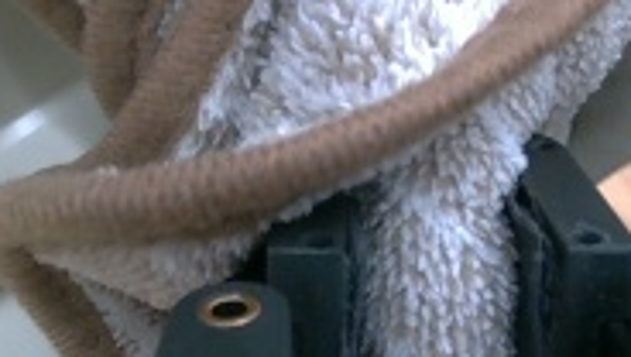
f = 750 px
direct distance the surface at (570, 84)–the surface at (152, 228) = 4.9 cm
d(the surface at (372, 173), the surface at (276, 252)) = 1.3 cm
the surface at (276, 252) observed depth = 7.3 cm
